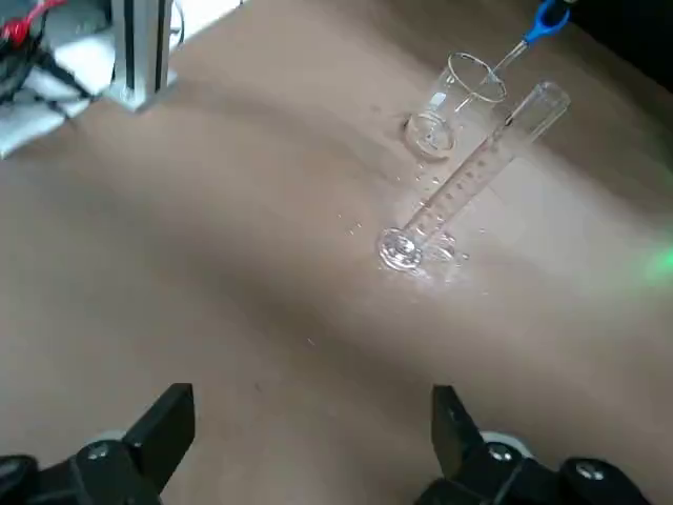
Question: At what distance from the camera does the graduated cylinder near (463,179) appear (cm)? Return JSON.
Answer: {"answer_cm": 41.1}

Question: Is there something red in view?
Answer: Yes, there is something red in the top left corner.

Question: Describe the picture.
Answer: Two black gripper fingers face a light brown surface with clear glassware, scattered droplets and a blue-handled tool, with a metal post and cables in the top left corner.

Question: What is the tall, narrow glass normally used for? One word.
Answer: Measuring

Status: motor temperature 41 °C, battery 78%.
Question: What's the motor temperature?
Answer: The motor temperature is 41 °C.

